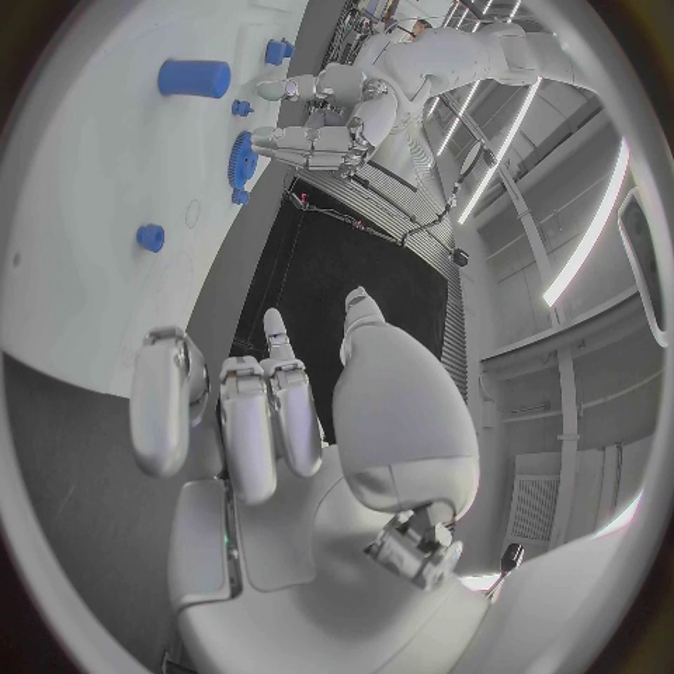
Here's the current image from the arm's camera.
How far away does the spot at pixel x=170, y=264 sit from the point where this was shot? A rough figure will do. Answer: About 13 cm.
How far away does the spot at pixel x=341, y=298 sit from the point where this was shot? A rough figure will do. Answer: About 99 cm.
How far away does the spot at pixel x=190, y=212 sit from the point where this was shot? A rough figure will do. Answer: About 13 cm.
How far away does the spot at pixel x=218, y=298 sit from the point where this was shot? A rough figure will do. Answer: About 29 cm.
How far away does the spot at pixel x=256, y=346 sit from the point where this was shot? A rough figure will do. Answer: About 82 cm.
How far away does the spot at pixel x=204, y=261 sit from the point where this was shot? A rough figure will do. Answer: About 20 cm.
